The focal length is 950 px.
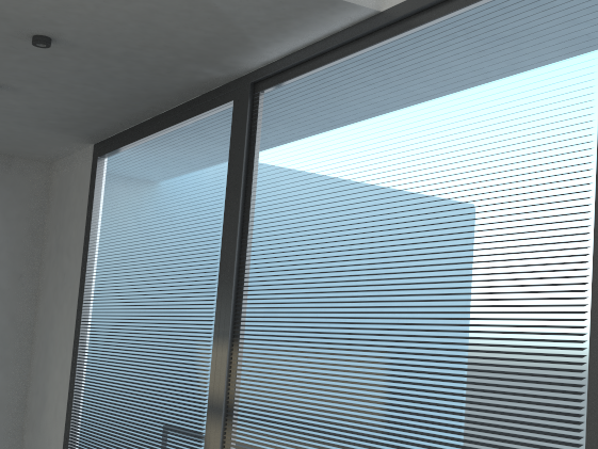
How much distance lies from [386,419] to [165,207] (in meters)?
2.13

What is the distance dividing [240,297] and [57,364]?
7.86ft

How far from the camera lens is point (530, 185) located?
272 cm

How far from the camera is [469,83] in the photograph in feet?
9.83

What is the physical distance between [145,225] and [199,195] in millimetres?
655

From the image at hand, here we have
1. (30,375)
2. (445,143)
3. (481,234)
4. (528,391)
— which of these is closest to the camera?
(528,391)

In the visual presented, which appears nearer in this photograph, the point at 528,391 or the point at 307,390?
the point at 528,391

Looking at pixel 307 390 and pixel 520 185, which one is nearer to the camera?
pixel 520 185

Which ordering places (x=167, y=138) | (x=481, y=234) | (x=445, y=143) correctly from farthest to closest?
(x=167, y=138) → (x=445, y=143) → (x=481, y=234)

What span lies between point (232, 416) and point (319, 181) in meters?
1.09

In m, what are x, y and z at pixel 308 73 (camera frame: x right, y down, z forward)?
(0.04, -0.61, 3.84)

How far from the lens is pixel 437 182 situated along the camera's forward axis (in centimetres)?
306

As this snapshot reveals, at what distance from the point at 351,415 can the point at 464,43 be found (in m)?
1.28

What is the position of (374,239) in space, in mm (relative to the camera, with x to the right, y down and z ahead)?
(260, 52, 3301)

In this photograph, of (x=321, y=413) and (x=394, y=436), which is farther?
(x=321, y=413)

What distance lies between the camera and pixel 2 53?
4.18m

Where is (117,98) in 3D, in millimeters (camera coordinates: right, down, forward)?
(-930, -646, 4809)

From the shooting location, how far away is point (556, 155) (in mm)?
2607

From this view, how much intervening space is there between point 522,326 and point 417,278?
52 cm

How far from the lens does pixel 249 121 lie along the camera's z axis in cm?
419

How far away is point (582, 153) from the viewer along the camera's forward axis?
101 inches

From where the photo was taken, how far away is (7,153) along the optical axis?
642 cm

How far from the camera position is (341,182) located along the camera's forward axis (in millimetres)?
3526
